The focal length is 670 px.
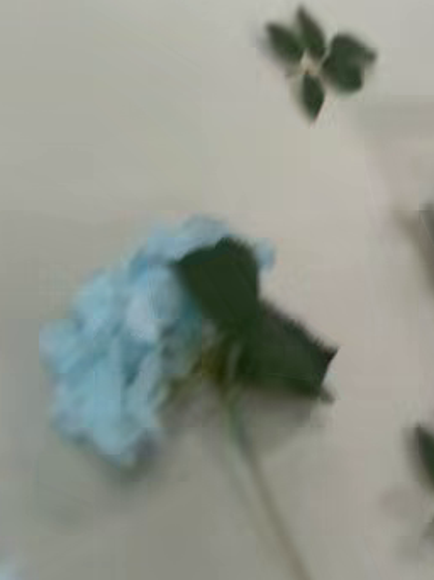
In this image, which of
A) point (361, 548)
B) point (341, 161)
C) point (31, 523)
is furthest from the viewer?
point (341, 161)

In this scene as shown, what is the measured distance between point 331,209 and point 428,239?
12.3cm

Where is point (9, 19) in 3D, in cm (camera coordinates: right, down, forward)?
(-13.5, -17.7, 45.5)

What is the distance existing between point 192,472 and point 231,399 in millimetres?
57

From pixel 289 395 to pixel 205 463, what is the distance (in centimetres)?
8.5

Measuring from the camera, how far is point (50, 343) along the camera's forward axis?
36.5 cm

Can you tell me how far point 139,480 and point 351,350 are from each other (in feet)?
0.69

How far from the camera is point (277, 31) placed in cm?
59.5

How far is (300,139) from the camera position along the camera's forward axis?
0.57m

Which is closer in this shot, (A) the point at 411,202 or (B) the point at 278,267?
(B) the point at 278,267

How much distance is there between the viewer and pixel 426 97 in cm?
71.4

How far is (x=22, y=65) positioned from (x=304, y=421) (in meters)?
0.30

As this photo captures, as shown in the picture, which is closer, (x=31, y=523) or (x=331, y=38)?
(x=31, y=523)

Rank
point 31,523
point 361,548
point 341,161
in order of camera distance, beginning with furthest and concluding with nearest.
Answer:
1. point 341,161
2. point 361,548
3. point 31,523

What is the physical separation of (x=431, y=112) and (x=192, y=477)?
499mm

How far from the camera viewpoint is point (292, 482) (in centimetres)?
44.1

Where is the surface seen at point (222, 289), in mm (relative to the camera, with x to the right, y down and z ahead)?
(4, 0, 353)

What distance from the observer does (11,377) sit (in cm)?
36.9

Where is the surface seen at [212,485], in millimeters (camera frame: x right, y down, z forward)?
(-2, 122, 408)

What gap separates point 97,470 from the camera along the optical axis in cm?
37.5

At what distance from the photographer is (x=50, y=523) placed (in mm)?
351

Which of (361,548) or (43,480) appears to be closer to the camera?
(43,480)

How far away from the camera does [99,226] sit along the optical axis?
0.43 metres
